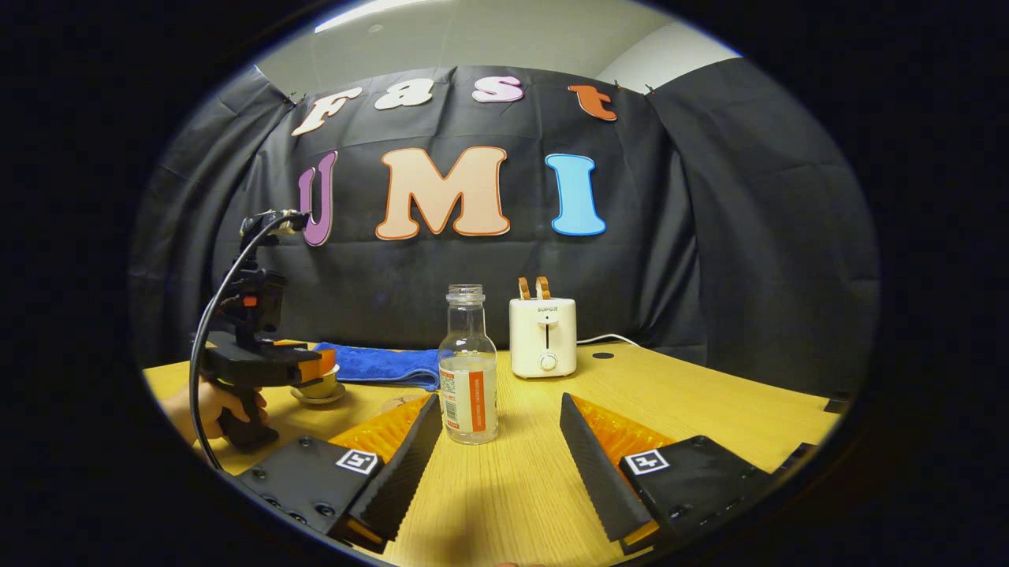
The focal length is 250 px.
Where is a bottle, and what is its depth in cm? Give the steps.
Pixel: (467, 353)
Endpoints: (438, 364), (495, 363)
Apparent size = sqrt((495 - 438)**2 + (364 - 363)**2) = 57 px
Actual size ~ 6.2 cm
Distance from the camera = focal length * actual size / apparent size = 250 * 6.2 / 57 = 27.2 cm
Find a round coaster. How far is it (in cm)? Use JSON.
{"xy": [341, 388], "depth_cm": 34.3}
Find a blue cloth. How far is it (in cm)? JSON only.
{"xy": [369, 365], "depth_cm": 46.1}
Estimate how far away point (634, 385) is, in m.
0.412
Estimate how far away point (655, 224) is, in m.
0.717
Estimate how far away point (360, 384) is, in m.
0.418
